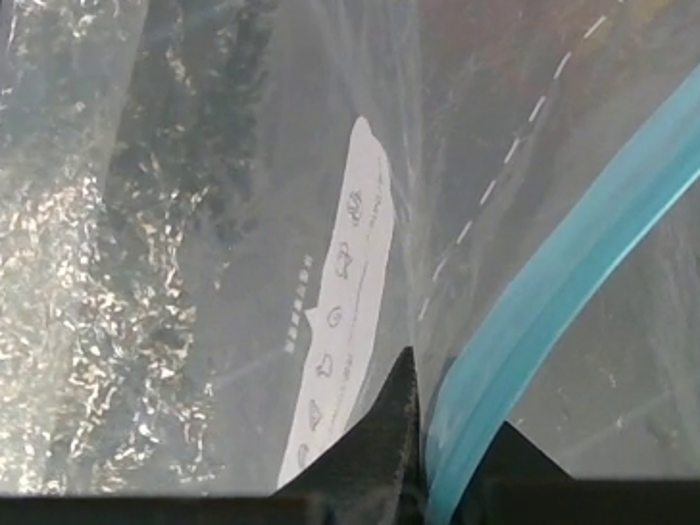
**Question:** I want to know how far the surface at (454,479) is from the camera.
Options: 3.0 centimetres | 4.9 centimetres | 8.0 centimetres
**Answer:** 8.0 centimetres

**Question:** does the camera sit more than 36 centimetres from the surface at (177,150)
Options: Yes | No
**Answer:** No

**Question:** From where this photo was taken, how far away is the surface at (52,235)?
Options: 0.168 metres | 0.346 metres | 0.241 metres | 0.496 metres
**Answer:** 0.241 metres

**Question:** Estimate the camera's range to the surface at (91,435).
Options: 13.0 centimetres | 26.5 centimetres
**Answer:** 26.5 centimetres

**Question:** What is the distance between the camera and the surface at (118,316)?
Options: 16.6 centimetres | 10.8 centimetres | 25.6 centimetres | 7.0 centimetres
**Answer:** 25.6 centimetres

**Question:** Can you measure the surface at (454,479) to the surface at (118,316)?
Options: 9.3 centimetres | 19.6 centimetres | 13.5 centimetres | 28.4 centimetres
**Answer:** 19.6 centimetres

